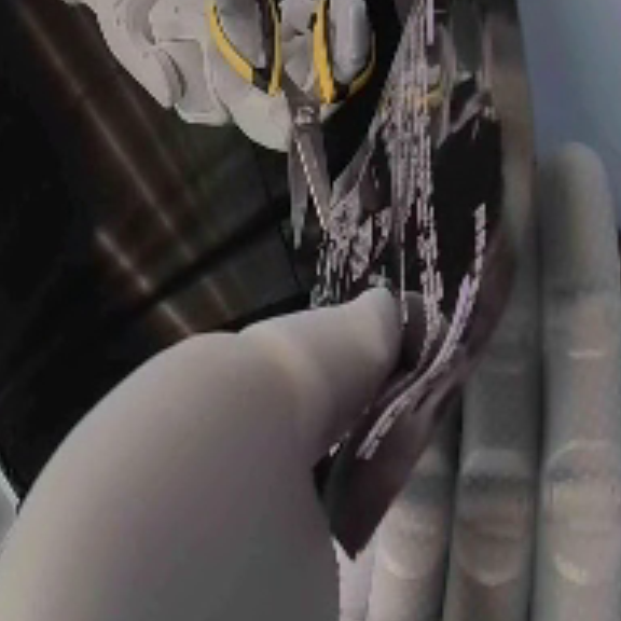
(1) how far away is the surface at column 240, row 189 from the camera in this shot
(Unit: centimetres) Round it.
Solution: 126cm
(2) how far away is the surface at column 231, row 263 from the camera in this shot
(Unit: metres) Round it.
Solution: 1.29m
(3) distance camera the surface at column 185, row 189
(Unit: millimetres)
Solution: 1233mm
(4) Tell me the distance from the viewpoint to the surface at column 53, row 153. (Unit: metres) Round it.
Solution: 1.15m
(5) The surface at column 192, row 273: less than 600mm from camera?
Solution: No
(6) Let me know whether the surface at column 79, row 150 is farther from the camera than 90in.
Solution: No
